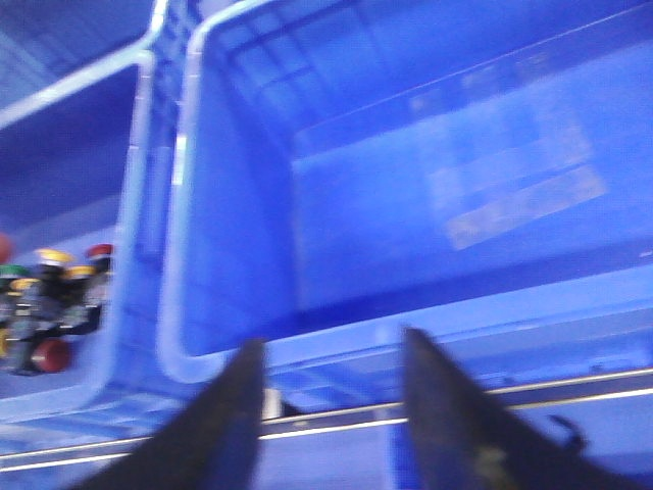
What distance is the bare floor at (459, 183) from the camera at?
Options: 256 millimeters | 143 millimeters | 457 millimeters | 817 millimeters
457 millimeters
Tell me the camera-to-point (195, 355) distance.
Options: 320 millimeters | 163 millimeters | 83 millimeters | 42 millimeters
320 millimeters
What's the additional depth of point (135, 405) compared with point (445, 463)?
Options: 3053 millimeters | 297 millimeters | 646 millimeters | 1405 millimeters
297 millimeters
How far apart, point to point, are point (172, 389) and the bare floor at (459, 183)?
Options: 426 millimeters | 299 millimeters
299 millimeters
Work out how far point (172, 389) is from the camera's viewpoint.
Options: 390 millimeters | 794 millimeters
390 millimeters
